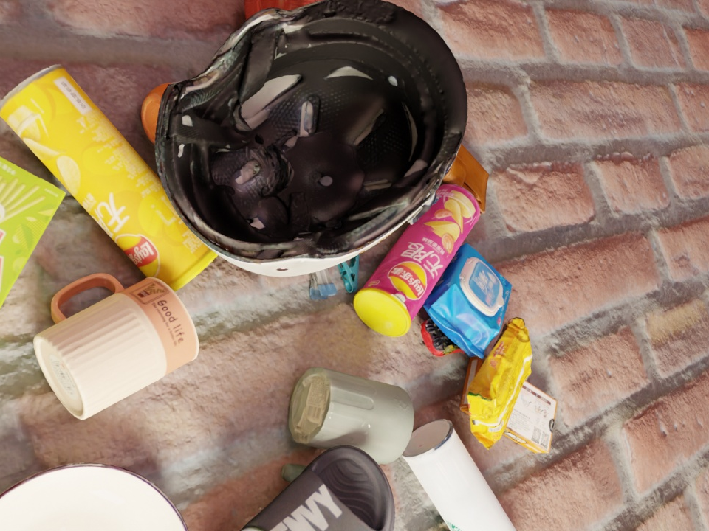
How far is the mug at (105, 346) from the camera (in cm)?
57.3
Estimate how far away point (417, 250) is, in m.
0.782
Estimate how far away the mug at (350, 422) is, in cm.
69.4
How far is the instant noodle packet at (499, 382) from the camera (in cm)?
80.8
